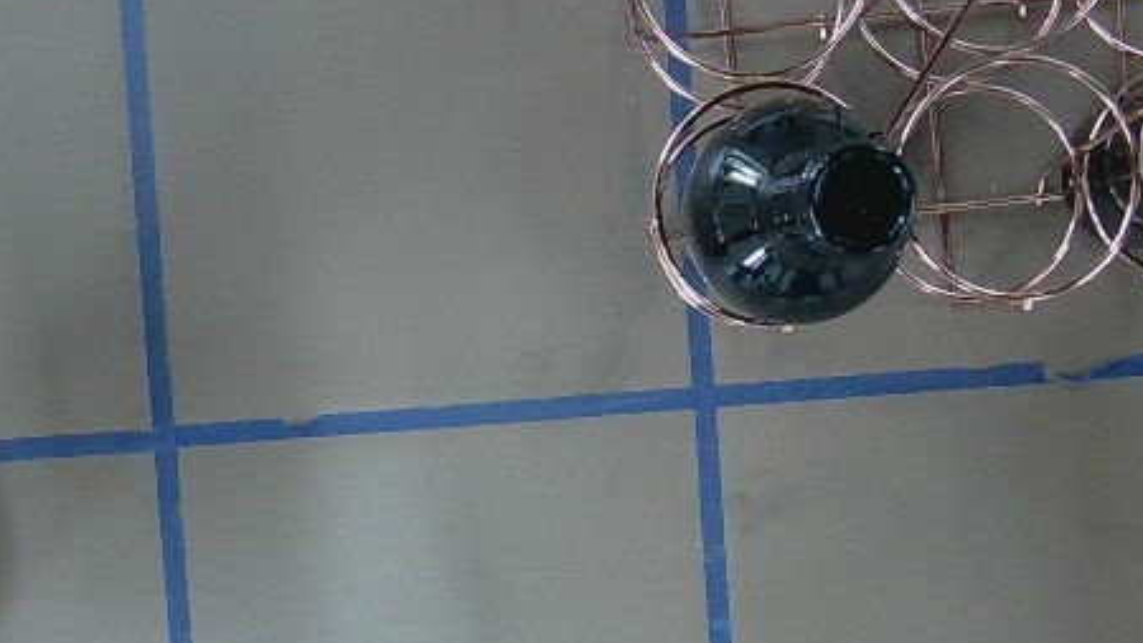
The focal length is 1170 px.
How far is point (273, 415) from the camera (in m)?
0.525
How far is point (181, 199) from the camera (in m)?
0.522
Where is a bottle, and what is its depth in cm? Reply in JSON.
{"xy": [798, 199], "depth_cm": 28.1}
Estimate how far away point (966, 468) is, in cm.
52.6
